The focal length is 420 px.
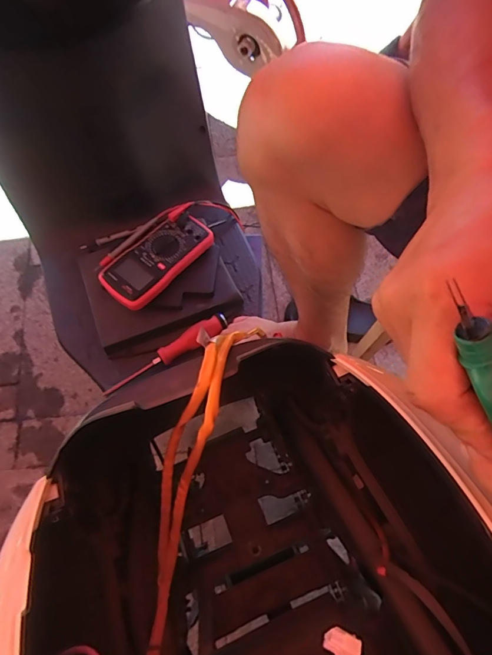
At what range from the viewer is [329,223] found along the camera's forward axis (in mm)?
383

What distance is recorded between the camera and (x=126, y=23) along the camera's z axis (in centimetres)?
50.9

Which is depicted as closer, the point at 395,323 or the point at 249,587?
the point at 395,323

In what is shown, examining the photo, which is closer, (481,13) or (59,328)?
(481,13)

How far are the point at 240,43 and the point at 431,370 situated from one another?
1.02 metres

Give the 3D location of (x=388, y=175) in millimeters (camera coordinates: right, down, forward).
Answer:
(106, -113, 308)

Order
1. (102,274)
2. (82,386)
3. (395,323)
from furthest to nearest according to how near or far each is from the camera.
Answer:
(82,386), (102,274), (395,323)

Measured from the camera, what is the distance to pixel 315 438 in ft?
1.75

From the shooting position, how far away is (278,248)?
44.5 cm

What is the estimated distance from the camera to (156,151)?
746 millimetres

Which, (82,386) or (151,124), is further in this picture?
(82,386)

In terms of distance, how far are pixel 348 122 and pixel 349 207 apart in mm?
67

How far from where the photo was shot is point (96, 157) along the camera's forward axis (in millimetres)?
704

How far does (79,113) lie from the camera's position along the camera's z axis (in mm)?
616

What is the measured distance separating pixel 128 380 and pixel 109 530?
22.5cm

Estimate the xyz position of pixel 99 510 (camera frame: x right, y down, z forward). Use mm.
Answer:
(-155, 193, 438)

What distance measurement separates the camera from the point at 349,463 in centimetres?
48.6

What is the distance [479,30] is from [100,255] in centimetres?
58.0

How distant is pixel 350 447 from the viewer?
47.5 centimetres

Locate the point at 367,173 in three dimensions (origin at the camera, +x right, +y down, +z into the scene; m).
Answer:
(0.090, -0.114, 0.306)

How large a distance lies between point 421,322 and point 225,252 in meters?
0.59

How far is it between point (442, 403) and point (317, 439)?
1.299 ft

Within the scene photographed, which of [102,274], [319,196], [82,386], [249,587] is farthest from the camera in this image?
[82,386]
